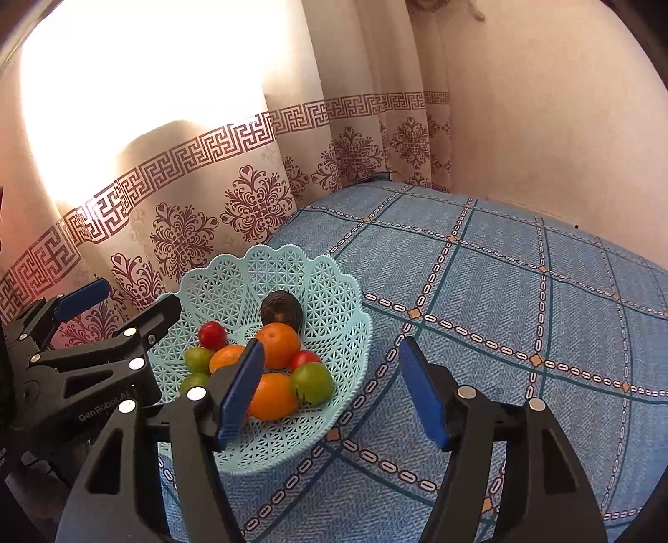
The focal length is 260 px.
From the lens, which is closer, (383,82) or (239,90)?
(239,90)

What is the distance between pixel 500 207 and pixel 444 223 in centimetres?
14.7

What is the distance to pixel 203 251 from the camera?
1.336 ft

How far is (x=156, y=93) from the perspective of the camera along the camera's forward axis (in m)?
0.238

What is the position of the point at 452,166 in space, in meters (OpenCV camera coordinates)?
(0.500, -0.455, 0.917)

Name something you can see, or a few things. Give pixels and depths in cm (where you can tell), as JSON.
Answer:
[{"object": "light blue lattice basket", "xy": [334, 301], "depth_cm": 22.4}, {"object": "blue checked cloth", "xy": [501, 313], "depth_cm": 21.0}, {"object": "plain wall", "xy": [542, 124]}]

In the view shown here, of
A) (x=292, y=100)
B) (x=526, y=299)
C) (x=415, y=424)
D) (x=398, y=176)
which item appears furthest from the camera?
(x=398, y=176)

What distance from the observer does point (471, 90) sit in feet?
2.176

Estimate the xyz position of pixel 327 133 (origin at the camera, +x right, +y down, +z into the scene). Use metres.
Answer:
(-0.008, -0.260, 0.421)

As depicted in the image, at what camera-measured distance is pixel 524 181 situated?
28.97 inches

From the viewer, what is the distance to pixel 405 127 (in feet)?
1.931

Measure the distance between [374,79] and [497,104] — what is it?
0.576 metres

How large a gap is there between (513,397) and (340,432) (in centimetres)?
14.1

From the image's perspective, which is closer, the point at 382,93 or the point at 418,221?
the point at 418,221

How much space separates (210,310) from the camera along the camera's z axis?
256 millimetres

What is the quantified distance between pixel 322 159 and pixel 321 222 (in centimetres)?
14.8

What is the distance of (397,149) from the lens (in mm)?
645

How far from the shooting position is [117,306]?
22.7cm
